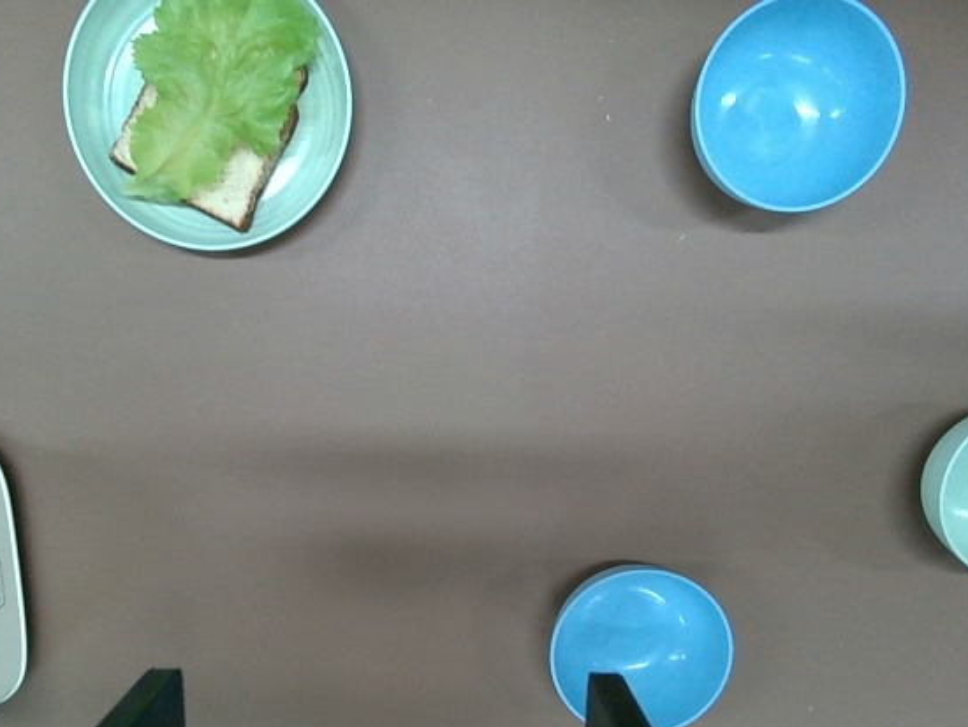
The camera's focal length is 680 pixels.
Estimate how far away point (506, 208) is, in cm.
50.1
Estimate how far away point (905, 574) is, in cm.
54.3
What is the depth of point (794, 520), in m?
0.537
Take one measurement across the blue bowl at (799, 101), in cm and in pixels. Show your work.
Physical span ≈ 13.2 cm
Opposite edges: (692, 106), (903, 106)
Span in the image = 903 − 692 = 211 px
